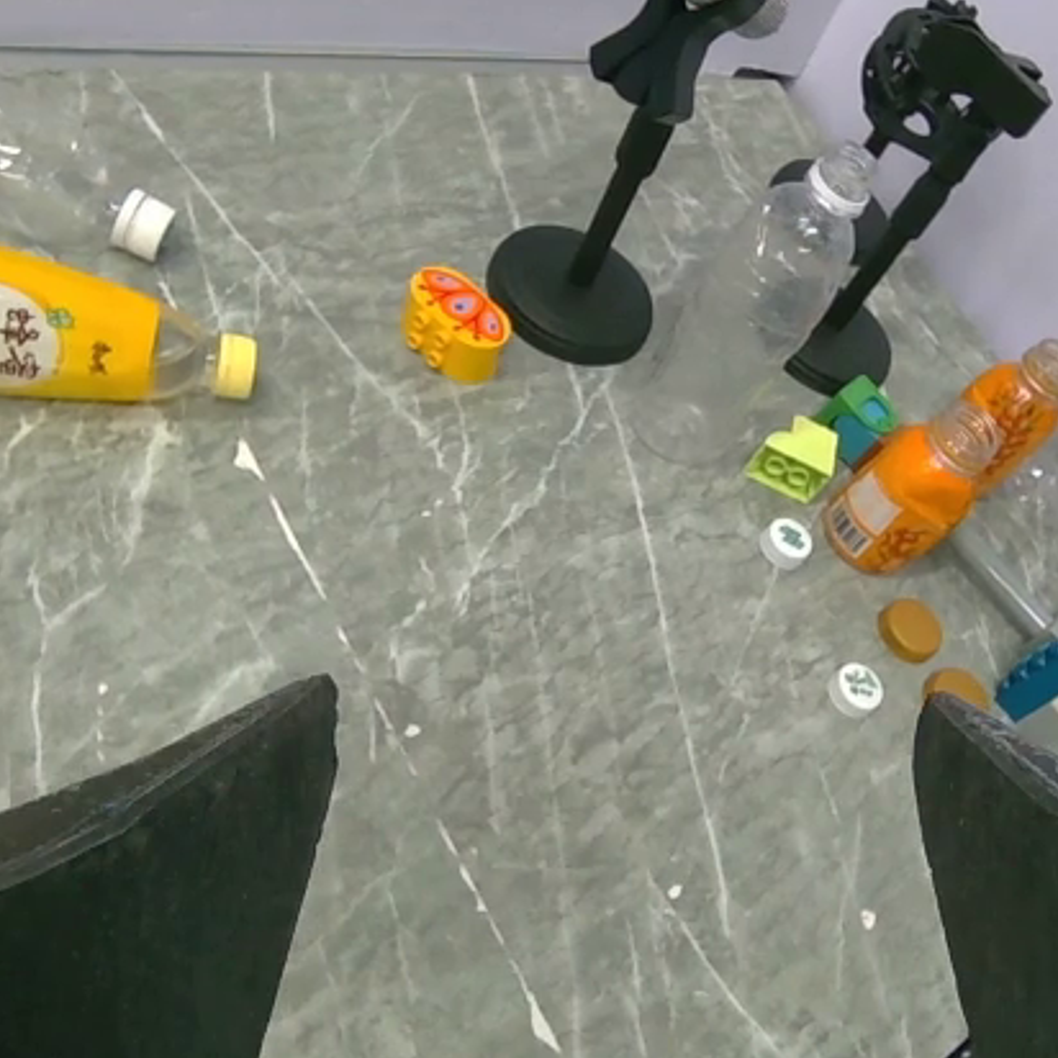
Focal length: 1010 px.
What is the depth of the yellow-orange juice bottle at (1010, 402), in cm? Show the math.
Actual size: about 5.9 cm
Endpoints: (984, 373), (1043, 440)
Apparent size = sqrt((1043 - 984)^2 + (440 - 373)^2) = 89 px
Depth = focal length * actual size / apparent size = 1010 * 5.9 / 89 = 67.0 cm
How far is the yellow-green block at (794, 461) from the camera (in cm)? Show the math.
Actual size: about 4.9 cm
Endpoints: (780, 490), (814, 421)
Apparent size = sqrt((814 - 780)^2 + (490 - 421)^2) = 77 px
Depth = focal length * actual size / apparent size = 1010 * 4.9 / 77 = 64.3 cm
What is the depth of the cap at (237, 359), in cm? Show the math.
Actual size: about 3.1 cm
Endpoints: (231, 399), (241, 336)
Apparent size = sqrt((241 - 231)^2 + (399 - 336)^2) = 64 px
Depth = focal length * actual size / apparent size = 1010 * 3.1 / 64 = 48.9 cm
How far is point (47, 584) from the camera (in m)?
0.423
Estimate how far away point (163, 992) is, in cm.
9.8
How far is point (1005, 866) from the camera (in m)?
0.107
